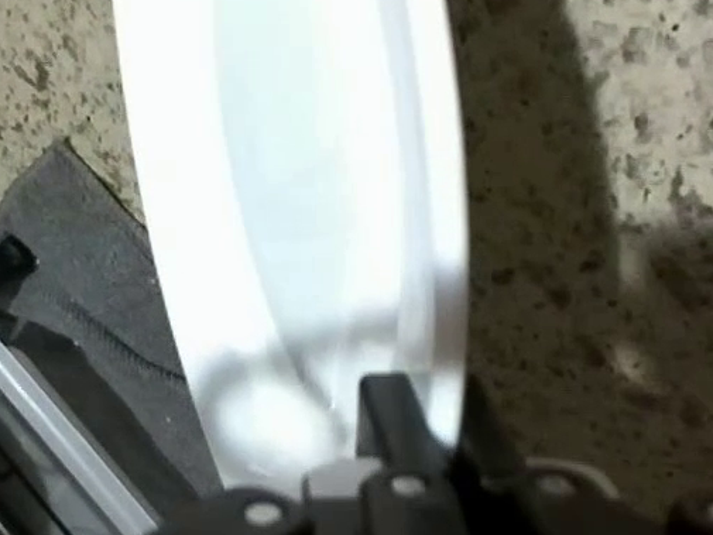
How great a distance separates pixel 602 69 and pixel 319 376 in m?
0.094

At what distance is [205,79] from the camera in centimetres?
26.5

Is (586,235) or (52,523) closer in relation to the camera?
(586,235)

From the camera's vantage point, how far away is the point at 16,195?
38.8cm

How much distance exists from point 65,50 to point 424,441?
25.2 centimetres

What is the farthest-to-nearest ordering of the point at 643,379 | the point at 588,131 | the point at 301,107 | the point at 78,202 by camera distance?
the point at 78,202, the point at 643,379, the point at 588,131, the point at 301,107

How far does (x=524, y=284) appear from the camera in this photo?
0.285 meters

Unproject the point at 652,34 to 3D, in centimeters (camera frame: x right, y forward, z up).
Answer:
(6.3, 23.6, 5.0)

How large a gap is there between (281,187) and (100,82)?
0.421 ft

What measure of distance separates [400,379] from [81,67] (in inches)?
8.92

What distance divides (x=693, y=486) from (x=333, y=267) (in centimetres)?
12.1

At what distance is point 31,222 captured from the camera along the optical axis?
38.8 cm

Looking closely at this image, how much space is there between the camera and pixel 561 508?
4.95 inches

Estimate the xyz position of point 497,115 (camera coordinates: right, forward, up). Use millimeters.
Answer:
(34, 266, 38)

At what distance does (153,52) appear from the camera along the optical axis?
268mm

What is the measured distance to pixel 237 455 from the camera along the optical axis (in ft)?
0.876

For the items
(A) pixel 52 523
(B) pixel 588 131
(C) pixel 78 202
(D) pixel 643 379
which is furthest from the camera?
(A) pixel 52 523

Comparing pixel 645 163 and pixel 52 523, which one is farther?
pixel 52 523

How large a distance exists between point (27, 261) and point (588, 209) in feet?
0.787

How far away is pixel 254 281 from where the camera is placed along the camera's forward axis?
265 mm

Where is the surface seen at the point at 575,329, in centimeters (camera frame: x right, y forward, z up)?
(5.7, 28.3, -1.7)

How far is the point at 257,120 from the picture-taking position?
25.1 cm

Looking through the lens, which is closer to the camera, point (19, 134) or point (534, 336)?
point (534, 336)
